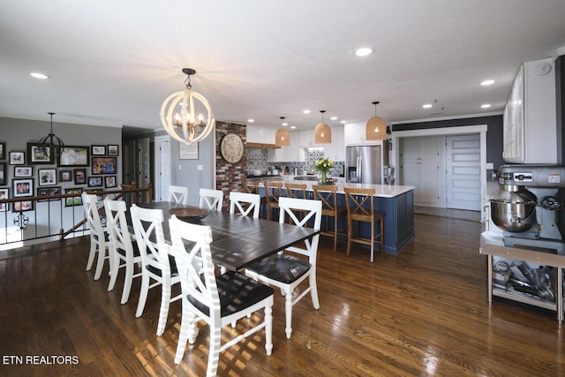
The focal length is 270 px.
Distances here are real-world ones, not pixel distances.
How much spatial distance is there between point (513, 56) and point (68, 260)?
548 cm

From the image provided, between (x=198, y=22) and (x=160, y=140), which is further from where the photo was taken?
(x=160, y=140)

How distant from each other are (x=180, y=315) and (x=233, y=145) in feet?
15.2

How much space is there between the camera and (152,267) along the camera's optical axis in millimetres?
2285

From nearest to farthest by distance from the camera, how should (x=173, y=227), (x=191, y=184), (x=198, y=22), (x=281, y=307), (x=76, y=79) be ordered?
(x=173, y=227)
(x=198, y=22)
(x=281, y=307)
(x=76, y=79)
(x=191, y=184)

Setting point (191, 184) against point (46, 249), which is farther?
point (191, 184)

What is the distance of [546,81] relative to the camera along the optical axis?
2.40m

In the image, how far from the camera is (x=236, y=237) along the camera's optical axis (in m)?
2.07

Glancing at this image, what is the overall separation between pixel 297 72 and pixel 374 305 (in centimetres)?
242

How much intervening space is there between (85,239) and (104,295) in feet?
7.95

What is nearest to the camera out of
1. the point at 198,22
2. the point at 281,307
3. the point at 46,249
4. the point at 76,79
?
the point at 198,22

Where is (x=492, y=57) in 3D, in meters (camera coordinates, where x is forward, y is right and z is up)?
(2.55, 1.99, 1.24)

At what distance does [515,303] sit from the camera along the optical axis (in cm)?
233

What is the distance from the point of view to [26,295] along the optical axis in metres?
2.57

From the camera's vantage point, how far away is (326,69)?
2781mm

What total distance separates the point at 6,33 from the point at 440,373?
3.73 meters

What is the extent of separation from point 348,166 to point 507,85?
3538 mm

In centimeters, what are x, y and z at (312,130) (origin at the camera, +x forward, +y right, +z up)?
(767, 87, 166)

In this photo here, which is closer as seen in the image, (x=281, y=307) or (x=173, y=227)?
(x=173, y=227)

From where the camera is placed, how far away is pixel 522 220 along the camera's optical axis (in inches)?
92.6

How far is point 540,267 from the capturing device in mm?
2314

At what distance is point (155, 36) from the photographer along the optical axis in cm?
205

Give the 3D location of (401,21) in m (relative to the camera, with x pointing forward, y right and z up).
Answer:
(1.87, 0.83, 1.16)
